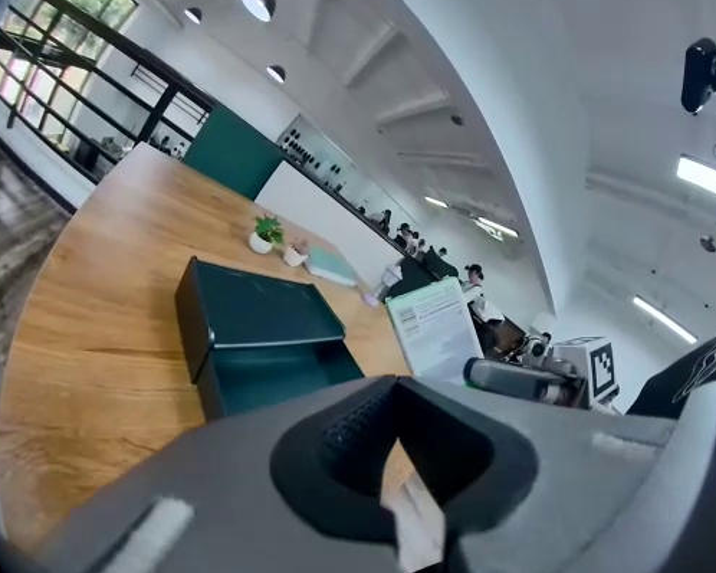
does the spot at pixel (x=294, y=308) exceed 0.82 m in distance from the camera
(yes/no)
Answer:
no
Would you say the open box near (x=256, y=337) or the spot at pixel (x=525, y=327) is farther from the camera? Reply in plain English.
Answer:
the spot at pixel (x=525, y=327)
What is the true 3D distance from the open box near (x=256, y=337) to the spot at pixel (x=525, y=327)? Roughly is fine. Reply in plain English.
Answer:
4.77 m
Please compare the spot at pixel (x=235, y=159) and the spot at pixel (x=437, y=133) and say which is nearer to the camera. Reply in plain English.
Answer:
The spot at pixel (x=235, y=159), it seems.
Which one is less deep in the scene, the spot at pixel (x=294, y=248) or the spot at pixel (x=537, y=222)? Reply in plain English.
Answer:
That would be the spot at pixel (x=294, y=248).
